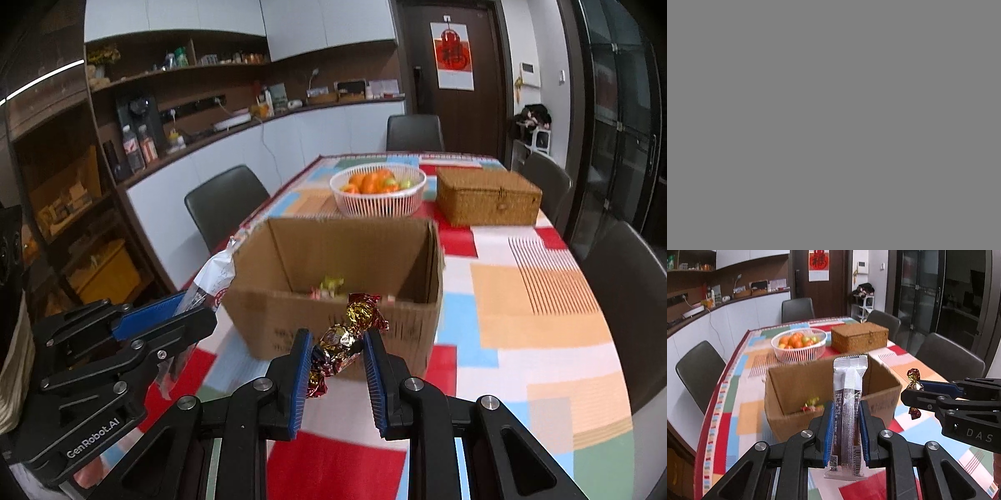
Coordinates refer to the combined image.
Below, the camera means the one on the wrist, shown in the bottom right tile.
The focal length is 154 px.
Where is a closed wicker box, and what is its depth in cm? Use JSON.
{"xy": [859, 336], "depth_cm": 64.6}
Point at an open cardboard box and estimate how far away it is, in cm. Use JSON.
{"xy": [788, 416], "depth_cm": 19.5}
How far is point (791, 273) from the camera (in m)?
1.810
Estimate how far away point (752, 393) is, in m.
0.438
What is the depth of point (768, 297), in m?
1.625
